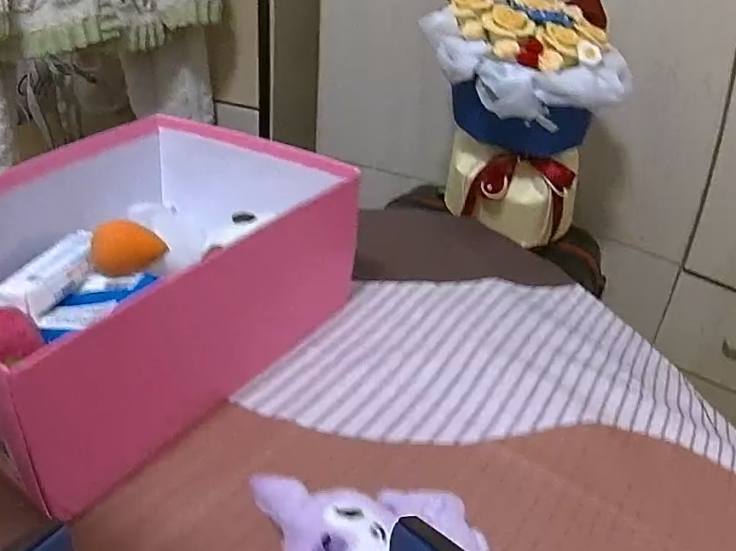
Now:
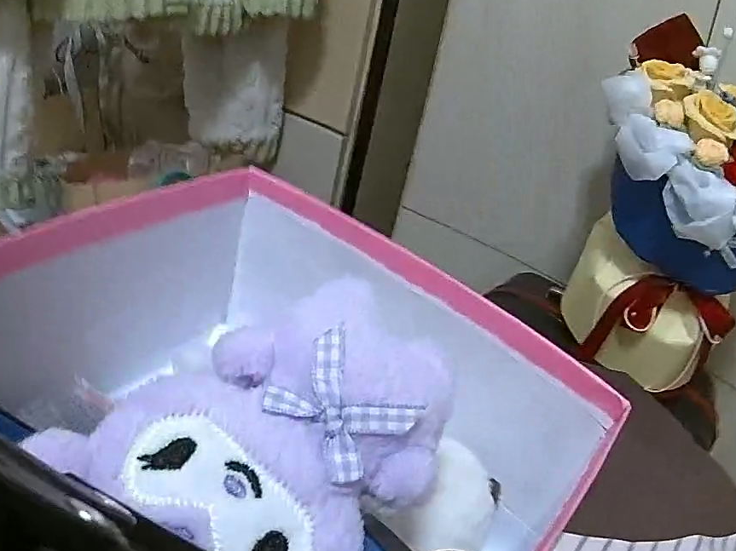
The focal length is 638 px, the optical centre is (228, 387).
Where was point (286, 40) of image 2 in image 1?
[205, 45]
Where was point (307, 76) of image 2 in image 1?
[227, 71]
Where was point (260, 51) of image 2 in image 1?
[185, 57]
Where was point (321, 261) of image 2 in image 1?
[201, 154]
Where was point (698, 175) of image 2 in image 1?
[497, 67]
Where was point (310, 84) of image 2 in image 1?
[230, 77]
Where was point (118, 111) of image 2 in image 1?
[78, 128]
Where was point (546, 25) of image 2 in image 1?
out of view
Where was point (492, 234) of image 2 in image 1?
[390, 162]
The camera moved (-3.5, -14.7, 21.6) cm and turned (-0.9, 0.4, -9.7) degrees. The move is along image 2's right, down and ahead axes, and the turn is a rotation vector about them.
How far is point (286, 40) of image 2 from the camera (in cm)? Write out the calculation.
In image 1: (205, 45)
Lens distortion: too large to triangulate
Depth ≈ 101.9 cm
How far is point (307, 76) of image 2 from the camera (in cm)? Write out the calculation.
In image 1: (227, 71)
Lens distortion: too large to triangulate
Depth ≈ 106.0 cm
